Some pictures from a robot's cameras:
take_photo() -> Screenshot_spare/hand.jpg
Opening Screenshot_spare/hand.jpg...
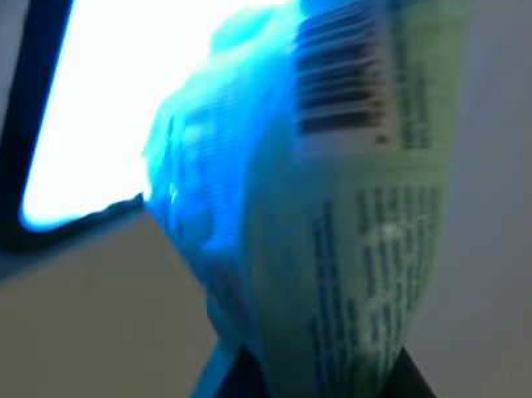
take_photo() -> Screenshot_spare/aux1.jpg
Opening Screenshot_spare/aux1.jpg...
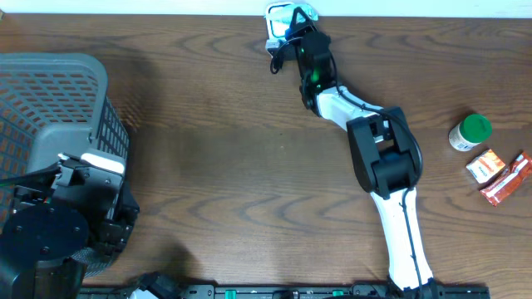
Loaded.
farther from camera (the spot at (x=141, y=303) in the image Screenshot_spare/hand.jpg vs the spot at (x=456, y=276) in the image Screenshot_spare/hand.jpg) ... spot at (x=141, y=303) in the image Screenshot_spare/hand.jpg
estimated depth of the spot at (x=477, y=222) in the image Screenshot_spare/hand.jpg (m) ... 0.162
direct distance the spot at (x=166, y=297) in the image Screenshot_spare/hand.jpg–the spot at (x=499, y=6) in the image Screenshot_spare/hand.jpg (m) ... 0.182
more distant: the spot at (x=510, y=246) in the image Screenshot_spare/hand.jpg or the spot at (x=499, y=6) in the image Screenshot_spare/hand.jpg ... spot at (x=510, y=246) in the image Screenshot_spare/hand.jpg
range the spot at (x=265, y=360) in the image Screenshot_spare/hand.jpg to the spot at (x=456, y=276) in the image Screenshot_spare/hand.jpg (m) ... 0.131
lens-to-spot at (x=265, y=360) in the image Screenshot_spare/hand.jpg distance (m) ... 0.065
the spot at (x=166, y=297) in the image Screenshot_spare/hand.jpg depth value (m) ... 0.204
